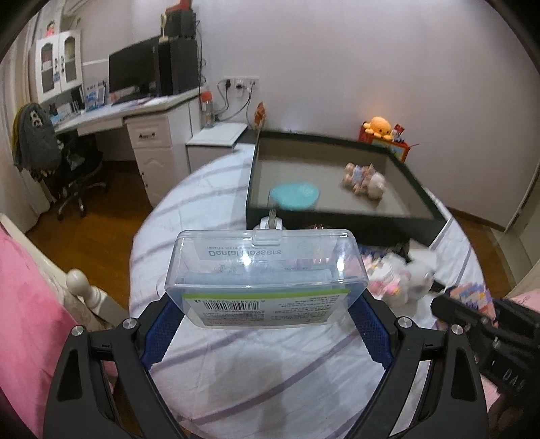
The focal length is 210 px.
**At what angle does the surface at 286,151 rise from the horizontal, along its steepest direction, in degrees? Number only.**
76

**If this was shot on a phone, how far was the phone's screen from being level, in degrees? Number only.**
47

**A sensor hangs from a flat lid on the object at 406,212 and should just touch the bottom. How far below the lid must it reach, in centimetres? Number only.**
5.0

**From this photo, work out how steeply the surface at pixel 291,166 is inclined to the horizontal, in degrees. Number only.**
2

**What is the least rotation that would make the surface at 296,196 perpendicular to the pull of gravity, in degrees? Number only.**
1

